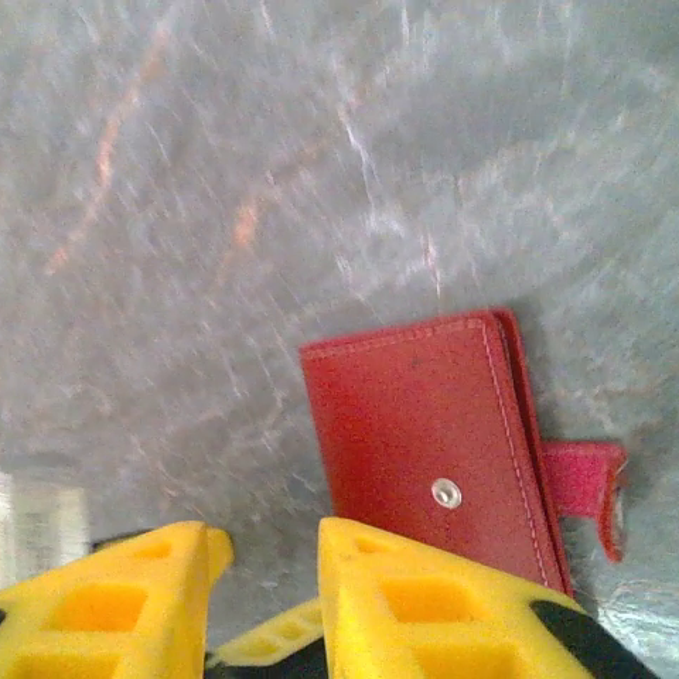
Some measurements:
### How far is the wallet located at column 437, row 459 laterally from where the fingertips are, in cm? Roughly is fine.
Something like 5 cm to the right.

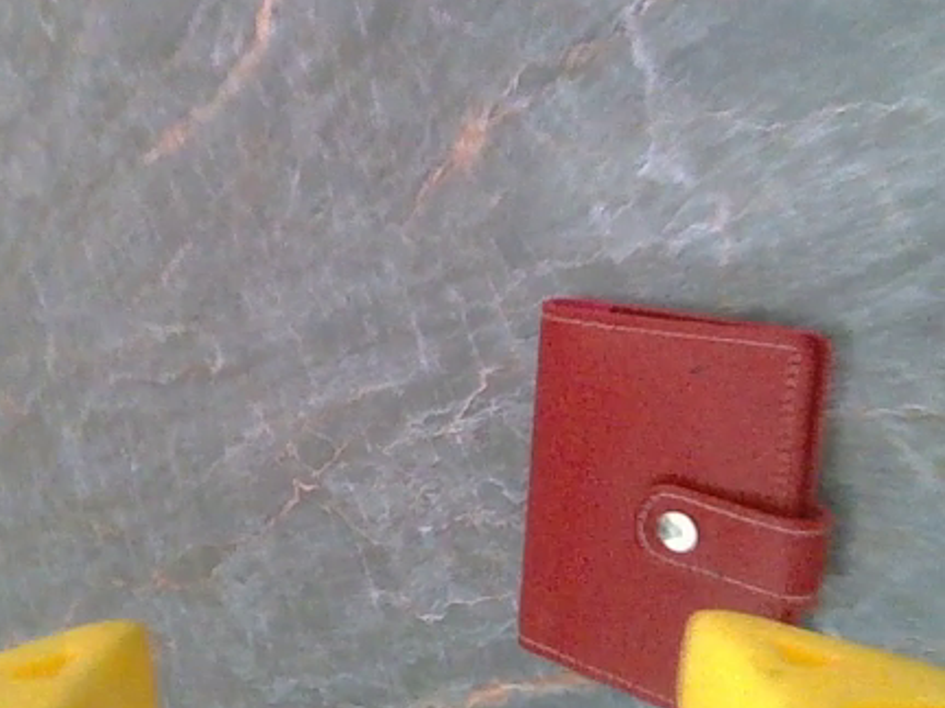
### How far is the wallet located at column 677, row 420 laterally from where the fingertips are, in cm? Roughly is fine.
Something like 7 cm to the right.

